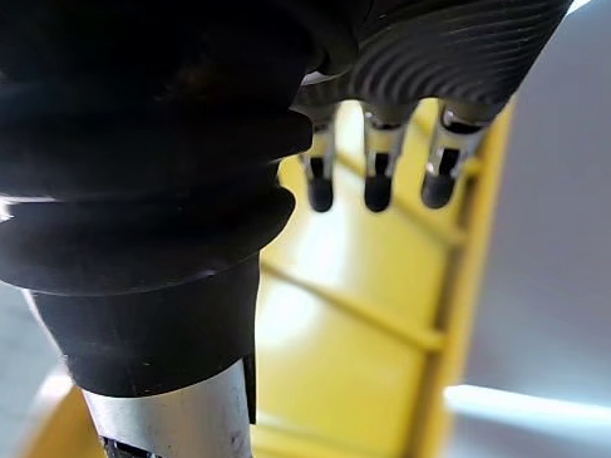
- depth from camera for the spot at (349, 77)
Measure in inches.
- 3.2 in.
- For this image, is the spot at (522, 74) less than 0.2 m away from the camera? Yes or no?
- Yes.
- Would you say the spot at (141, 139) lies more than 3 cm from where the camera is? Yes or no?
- Yes.
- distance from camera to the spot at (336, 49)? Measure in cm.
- 6.3 cm.
